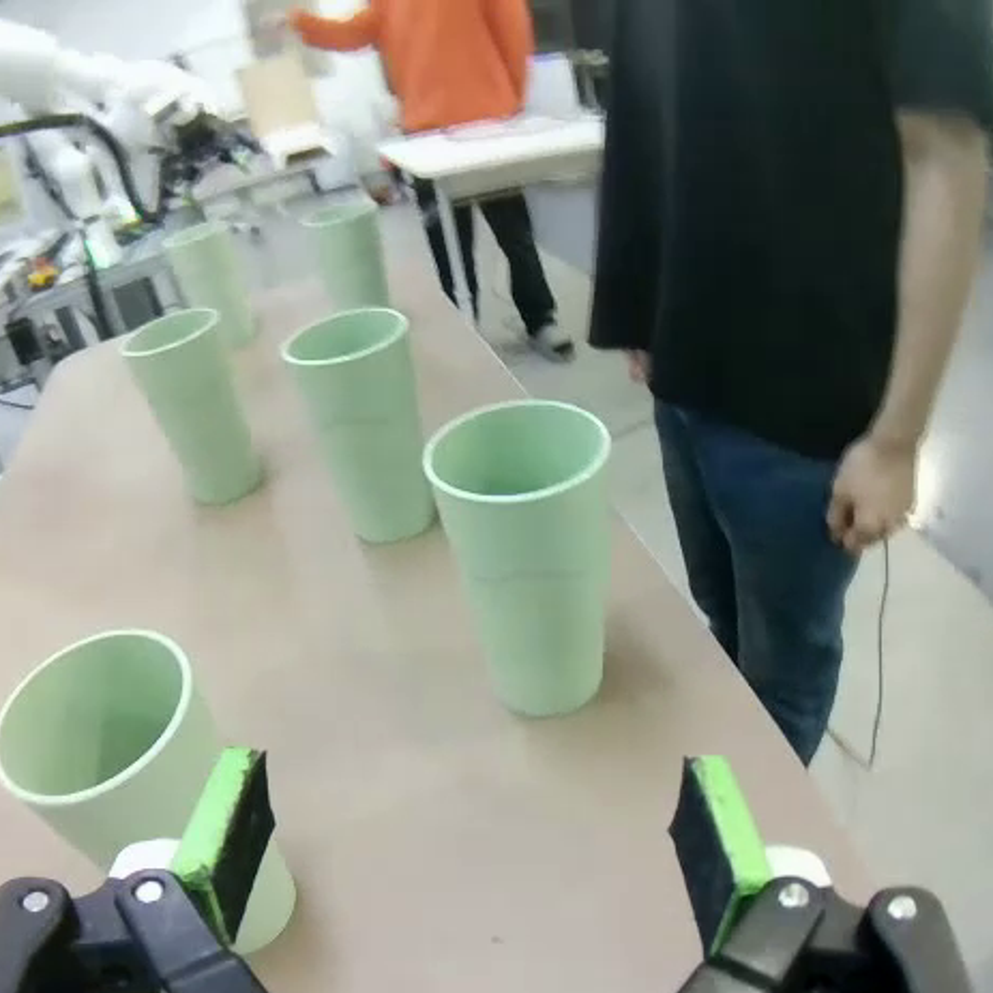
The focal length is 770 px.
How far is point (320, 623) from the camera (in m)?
0.541
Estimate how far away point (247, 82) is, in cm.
214.8
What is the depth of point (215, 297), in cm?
96.2
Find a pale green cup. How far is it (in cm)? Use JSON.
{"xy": [515, 470], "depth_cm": 41.3}
